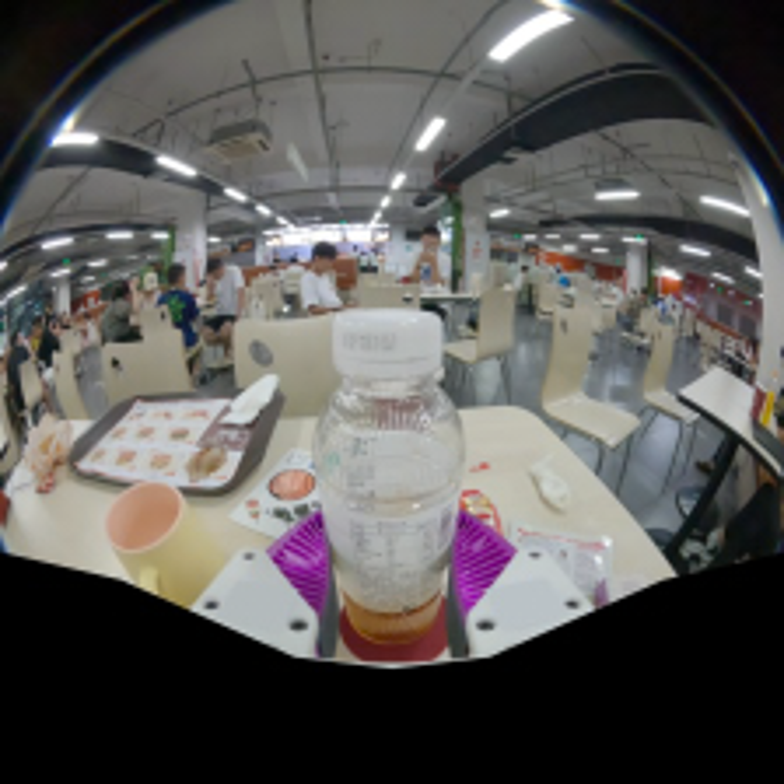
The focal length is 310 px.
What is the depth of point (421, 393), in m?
0.093
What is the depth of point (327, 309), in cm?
235.2
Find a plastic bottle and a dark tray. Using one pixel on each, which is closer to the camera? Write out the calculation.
Plastic bottle: at (386, 446), depth ≈ 8.8 cm
Dark tray: at (264, 428), depth ≈ 40.4 cm
Comparison: 8.8 < 40.4
Closer to the camera: plastic bottle
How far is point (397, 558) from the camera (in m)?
0.098
